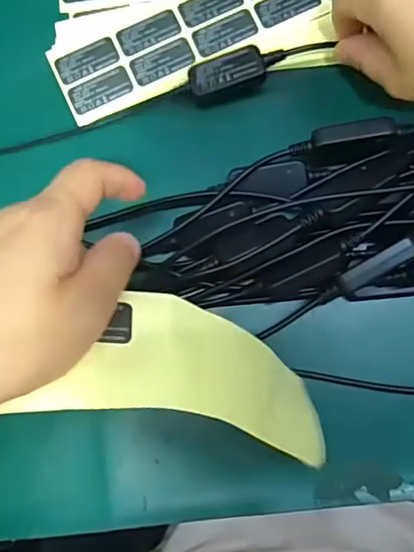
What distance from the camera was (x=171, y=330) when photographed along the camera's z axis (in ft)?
0.73

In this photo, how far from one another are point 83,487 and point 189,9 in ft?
0.92

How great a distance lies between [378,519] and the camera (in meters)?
0.38

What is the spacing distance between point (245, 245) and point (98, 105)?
12.3 cm

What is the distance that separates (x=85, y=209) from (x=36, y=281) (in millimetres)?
45

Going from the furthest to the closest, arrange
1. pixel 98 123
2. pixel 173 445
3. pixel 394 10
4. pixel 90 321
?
pixel 98 123
pixel 173 445
pixel 394 10
pixel 90 321

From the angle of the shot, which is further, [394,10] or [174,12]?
[174,12]

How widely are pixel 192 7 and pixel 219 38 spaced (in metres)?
0.03

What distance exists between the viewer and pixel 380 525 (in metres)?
0.38

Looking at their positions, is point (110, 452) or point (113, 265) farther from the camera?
point (110, 452)

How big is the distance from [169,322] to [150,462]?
0.333 ft

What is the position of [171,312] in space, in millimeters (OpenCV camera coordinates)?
(-16, 15, 227)

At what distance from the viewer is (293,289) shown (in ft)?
0.91

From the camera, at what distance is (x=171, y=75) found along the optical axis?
308 millimetres

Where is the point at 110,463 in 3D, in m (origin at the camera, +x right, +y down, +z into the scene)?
(-0.053, 0.101, 0.290)

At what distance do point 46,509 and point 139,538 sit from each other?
5.01 inches

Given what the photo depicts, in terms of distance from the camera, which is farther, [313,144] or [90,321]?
[313,144]

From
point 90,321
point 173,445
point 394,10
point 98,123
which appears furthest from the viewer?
point 98,123

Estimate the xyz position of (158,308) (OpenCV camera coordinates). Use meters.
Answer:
(-0.021, 0.014, 0.225)

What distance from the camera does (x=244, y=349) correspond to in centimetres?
24.9

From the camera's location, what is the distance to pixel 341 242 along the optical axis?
270 mm

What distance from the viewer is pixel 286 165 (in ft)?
0.95

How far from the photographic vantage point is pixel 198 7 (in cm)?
31.1
